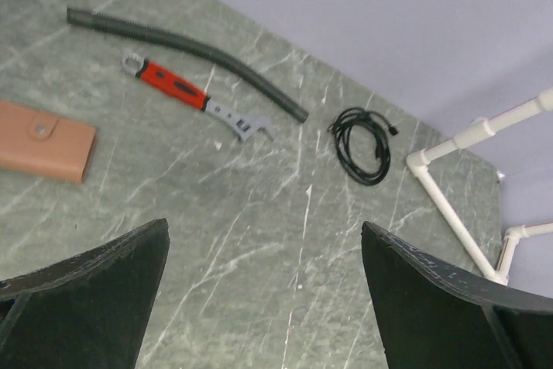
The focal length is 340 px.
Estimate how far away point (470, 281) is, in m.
0.083
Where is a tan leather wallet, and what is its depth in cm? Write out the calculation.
Pixel: (35, 143)
Edge pixels: (27, 172), (43, 111)
Size in the image = sqrt((43 - 27)^2 + (172 - 111)^2) = 63 px
True size ≈ 7.3 cm
Depth = focal length * true size / size in the image = 340 * 7.3 / 63 = 39.4 cm
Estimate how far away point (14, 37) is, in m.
0.419
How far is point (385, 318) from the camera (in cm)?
11.7
